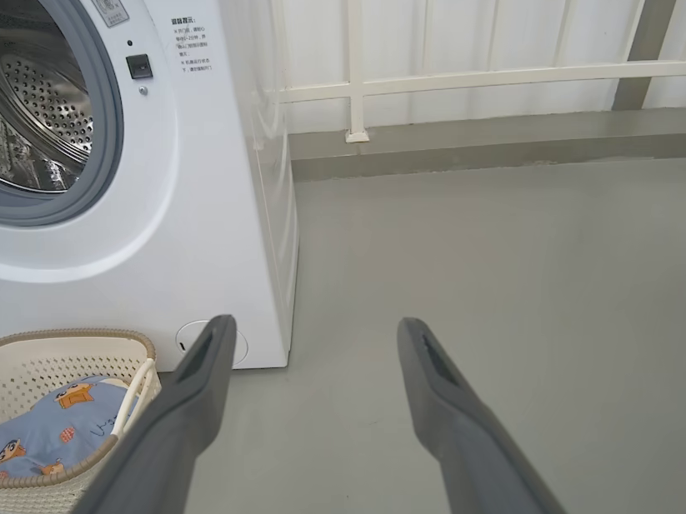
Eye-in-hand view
Question: Which is nearer in depth, the point at 673,476 or the long white railing at pixel 520,71?
Answer: the point at 673,476

Question: How far off is the point at 497,271 from whoever took this picture?
Answer: 80.8 cm

Question: Depth of the point at 416,118 from the viewer?
Answer: 130.7 cm

Question: how about the point at 120,106, is it farther than 70 cm from the camera
Yes or no?
Answer: no

Question: Say the depth of the point at 309,122.
Answer: 124.6 cm

Question: Depth reading at the point at 599,88?
Answer: 127.4 cm

Question: Find out if the point at 66,82 is farther than 100 cm from the camera
Yes or no?
Answer: no

Question: how far the long white railing at pixel 520,71 from the point at 416,118
Answer: 30.3 cm

